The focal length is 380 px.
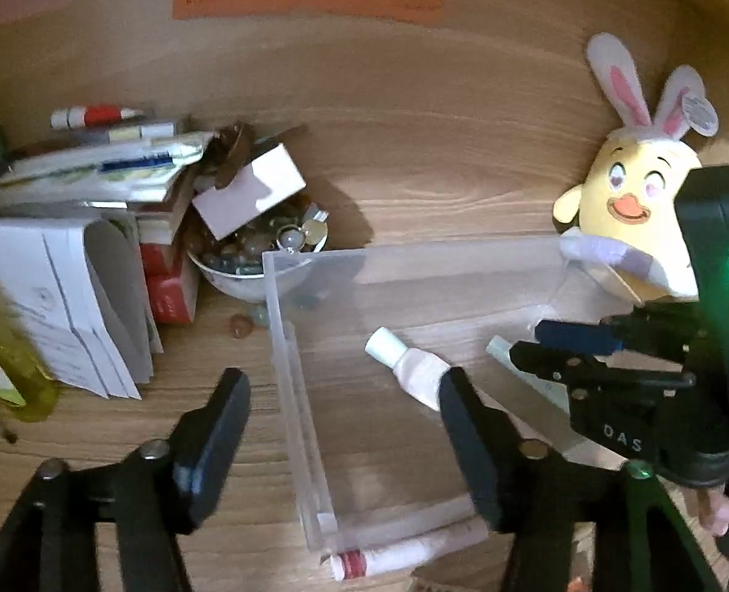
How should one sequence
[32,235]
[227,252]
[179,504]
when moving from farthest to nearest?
[227,252] > [32,235] > [179,504]

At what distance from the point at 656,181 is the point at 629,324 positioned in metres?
0.195

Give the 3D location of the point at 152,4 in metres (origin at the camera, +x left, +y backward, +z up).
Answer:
(0.152, -0.180, 0.211)

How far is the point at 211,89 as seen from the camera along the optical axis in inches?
9.51

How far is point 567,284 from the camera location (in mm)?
303

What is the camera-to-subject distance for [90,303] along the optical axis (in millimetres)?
152

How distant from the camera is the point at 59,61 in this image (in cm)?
17.8

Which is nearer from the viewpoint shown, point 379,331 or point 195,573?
point 195,573

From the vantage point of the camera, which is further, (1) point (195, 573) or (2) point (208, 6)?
(2) point (208, 6)

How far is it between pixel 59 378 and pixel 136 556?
9.35 inches

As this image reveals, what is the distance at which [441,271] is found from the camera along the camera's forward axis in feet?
0.852

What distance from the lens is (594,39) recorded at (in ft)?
0.850

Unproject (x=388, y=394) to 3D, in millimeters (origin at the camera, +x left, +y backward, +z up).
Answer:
(-16, -245, -65)

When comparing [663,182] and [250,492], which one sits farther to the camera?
[663,182]

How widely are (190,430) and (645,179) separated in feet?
1.276

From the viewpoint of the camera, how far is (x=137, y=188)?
6.18 inches

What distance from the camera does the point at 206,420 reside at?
0.272 feet

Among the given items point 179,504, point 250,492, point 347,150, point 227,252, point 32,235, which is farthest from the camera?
point 347,150

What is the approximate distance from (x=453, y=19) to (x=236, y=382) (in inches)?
12.17

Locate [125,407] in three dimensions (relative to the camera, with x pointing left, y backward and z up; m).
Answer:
(0.157, -0.207, -0.076)

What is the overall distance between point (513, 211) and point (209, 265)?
0.322 metres

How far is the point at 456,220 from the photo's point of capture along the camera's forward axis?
1.264ft

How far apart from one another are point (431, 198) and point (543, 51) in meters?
0.192
